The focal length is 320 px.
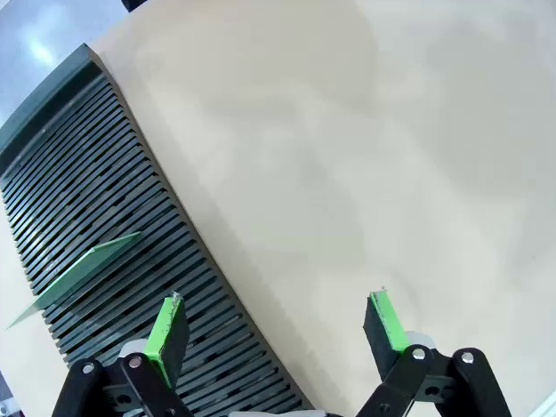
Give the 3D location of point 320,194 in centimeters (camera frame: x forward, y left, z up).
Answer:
(24.9, -3.3, 1.1)

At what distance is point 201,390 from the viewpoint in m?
0.214

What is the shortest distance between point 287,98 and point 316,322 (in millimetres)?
184

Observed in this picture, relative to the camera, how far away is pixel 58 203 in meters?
0.252

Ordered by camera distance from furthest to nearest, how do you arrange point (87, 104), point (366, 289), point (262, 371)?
point (87, 104) → point (366, 289) → point (262, 371)

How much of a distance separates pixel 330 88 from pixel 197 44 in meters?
0.137

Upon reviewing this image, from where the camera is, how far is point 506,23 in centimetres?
25.3

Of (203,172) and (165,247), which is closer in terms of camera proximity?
(165,247)

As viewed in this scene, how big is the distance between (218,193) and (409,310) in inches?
7.05

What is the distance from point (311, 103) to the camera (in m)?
0.260

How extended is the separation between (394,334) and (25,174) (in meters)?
0.353

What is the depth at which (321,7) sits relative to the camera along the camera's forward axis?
27.4 cm

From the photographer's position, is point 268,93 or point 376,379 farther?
point 268,93

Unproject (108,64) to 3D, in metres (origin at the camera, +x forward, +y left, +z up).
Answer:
(0.292, 0.184, 0.157)

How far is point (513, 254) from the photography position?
22.4 centimetres

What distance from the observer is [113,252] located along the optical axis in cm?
22.2

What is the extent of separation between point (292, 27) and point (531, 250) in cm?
30.2

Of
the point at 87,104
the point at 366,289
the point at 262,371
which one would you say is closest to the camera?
the point at 262,371

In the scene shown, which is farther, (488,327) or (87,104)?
(87,104)

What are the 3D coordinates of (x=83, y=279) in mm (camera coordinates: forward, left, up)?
(237, 167, -61)

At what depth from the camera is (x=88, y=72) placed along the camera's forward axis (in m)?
0.252

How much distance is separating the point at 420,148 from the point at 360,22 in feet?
0.448

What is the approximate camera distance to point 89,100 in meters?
0.259
